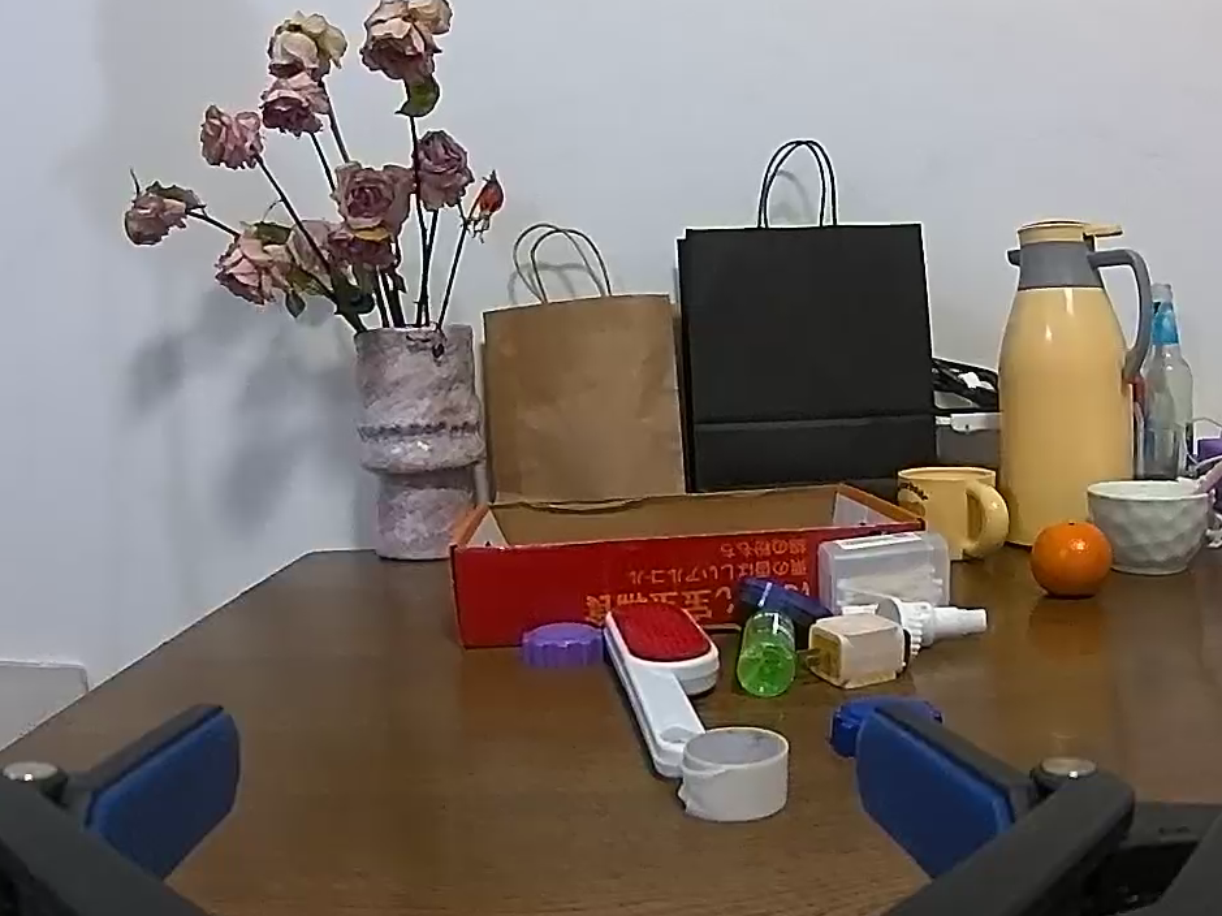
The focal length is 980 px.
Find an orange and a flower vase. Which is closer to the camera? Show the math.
Orange: pixel (1074, 558), depth ≈ 64.2 cm
Flower vase: pixel (415, 376), depth ≈ 96.3 cm
Depths: 64.2 < 96.3
Closer to the camera: orange
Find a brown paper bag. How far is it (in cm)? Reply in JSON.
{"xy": [582, 376], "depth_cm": 101.4}
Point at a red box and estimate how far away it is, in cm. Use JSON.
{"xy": [525, 565], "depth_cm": 64.4}
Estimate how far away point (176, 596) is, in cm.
113.8
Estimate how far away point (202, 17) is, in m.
1.062
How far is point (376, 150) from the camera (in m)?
1.062
